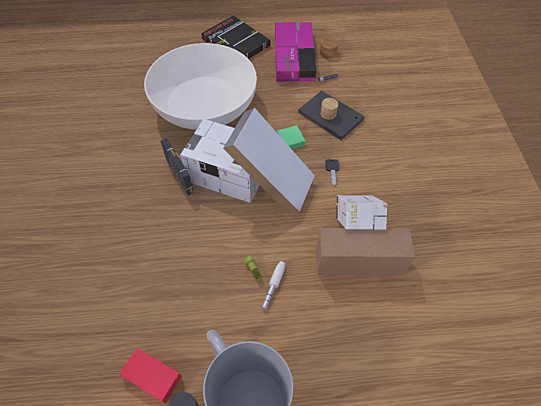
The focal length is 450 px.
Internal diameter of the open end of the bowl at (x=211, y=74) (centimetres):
16
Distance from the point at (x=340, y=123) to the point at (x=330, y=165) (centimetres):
8
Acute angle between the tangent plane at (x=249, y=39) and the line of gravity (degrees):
90
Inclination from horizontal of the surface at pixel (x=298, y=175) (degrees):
48
